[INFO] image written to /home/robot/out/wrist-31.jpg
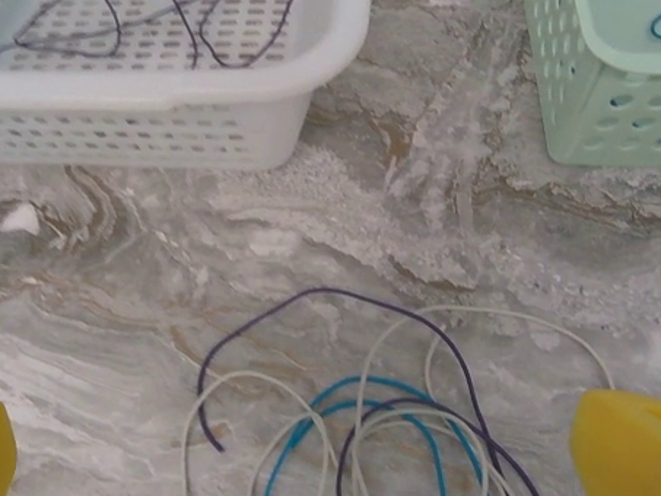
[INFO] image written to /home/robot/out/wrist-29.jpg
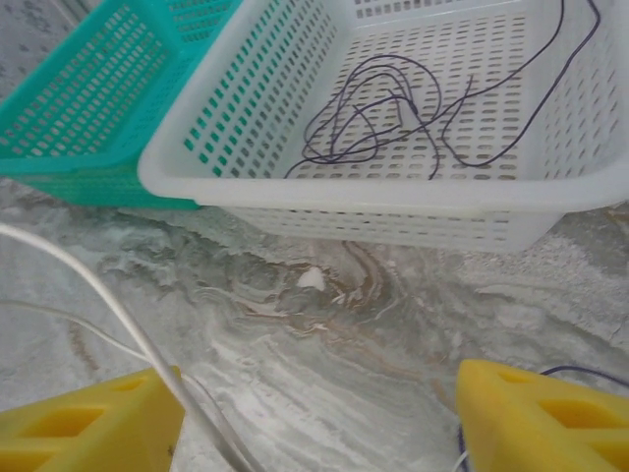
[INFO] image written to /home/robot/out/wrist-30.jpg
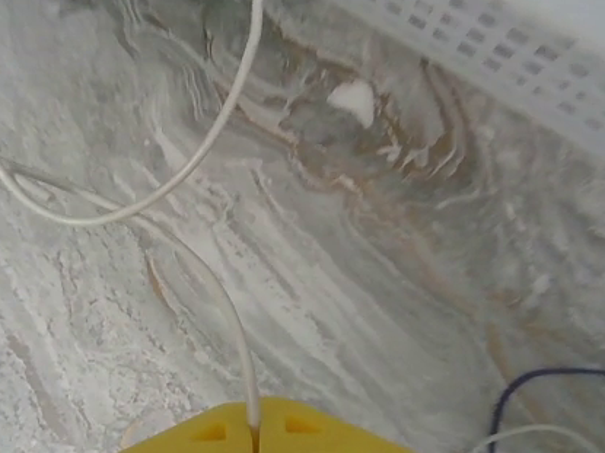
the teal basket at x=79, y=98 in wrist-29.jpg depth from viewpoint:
17.6 in
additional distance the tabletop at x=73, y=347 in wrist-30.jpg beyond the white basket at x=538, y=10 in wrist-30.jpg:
2.7 in
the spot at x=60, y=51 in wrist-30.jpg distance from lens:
9.3 in
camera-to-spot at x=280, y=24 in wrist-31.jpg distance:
12.9 in
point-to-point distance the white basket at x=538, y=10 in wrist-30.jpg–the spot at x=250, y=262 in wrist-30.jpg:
5.2 in
